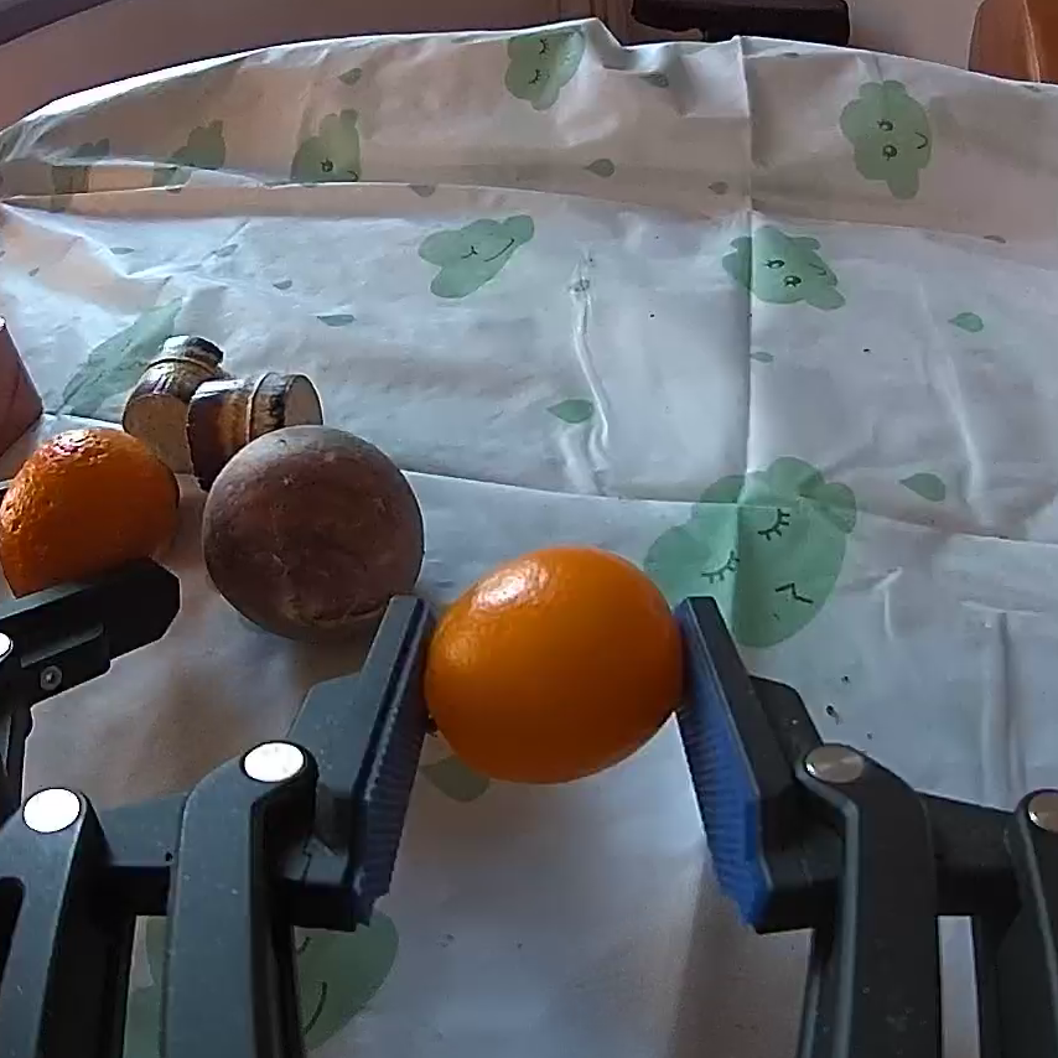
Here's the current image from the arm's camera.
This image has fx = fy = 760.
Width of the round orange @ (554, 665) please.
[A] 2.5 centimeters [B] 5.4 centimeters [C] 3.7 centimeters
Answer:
[C] 3.7 centimeters
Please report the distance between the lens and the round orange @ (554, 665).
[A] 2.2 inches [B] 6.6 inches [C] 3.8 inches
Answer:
[C] 3.8 inches
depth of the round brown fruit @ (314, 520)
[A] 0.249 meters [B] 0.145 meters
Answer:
[B] 0.145 meters
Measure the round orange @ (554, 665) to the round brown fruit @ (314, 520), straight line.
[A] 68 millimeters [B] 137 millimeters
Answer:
[A] 68 millimeters
